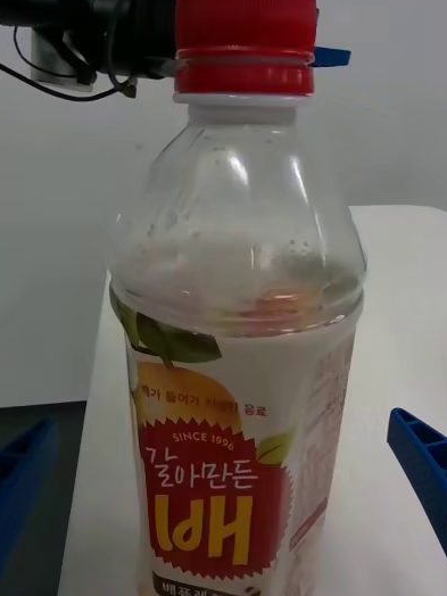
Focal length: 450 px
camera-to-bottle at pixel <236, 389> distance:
3.9 inches.
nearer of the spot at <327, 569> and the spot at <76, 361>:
The spot at <327, 569>.
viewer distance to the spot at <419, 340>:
15.0 inches.
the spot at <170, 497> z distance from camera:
4.6 inches.
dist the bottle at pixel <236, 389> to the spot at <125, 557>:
5.5 inches.
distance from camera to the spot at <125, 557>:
7.6 inches.
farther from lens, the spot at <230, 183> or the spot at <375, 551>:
The spot at <375, 551>.
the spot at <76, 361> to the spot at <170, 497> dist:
58.2 inches.
